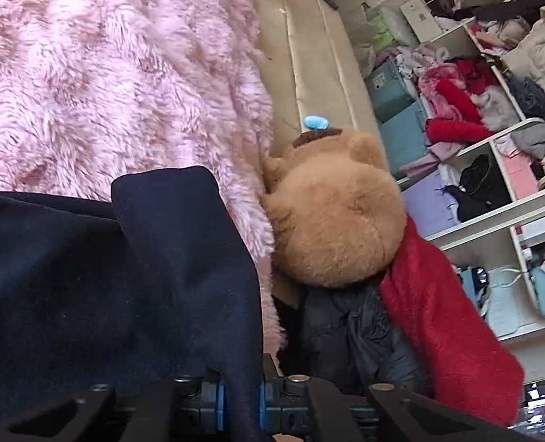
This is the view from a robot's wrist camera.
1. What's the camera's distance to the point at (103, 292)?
roughly 14.9 cm
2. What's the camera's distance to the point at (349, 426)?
roughly 7.3 cm
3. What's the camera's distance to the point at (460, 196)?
roughly 146.5 cm
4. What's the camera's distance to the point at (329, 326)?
roughly 35.3 cm
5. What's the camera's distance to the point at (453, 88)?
roughly 163.8 cm
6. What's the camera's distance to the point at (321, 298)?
roughly 37.2 cm
